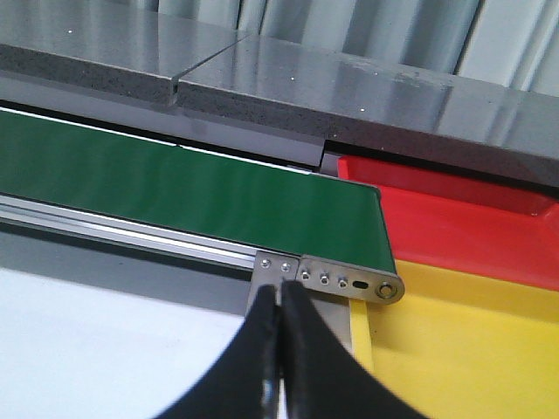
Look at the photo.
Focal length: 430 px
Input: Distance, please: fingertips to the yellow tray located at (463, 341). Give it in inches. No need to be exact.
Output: The gap is 12 in.
